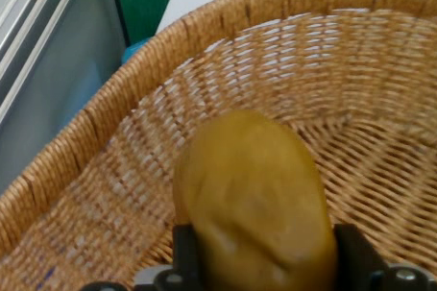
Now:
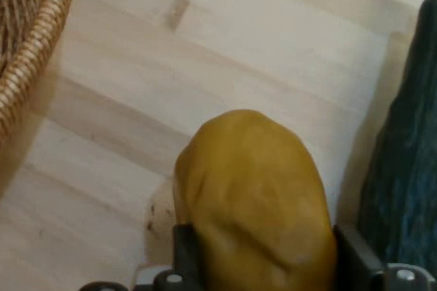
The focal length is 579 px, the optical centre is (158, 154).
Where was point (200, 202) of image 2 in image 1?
moved
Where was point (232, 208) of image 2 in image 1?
moved
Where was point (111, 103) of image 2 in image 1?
out of view
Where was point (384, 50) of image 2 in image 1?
out of view
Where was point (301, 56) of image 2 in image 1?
out of view
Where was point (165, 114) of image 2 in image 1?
out of view
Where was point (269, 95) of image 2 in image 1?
out of view
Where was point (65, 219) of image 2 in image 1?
out of view
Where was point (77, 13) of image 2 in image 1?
out of view
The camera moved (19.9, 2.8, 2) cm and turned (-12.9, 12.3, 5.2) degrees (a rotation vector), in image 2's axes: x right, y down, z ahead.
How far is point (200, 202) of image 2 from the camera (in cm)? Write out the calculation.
Same point in image 1: it moved, so can't triangulate
Depth ~ 17.8 cm
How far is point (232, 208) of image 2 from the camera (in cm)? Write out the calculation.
Same point in image 1: it moved, so can't triangulate
Depth ~ 17.3 cm
